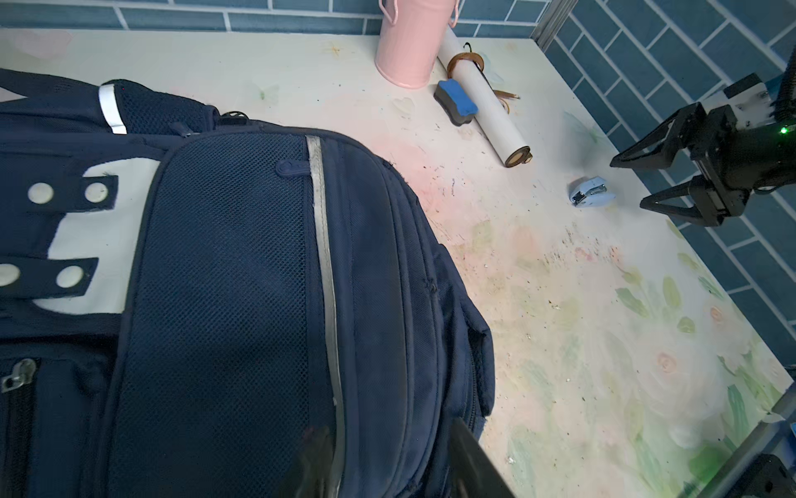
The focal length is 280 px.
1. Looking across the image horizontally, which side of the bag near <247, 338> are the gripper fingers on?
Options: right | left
right
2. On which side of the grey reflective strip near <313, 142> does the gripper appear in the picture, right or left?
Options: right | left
right
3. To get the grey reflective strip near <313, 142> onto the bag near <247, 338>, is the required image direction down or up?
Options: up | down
down
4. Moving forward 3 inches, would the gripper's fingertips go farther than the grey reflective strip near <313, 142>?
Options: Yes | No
No
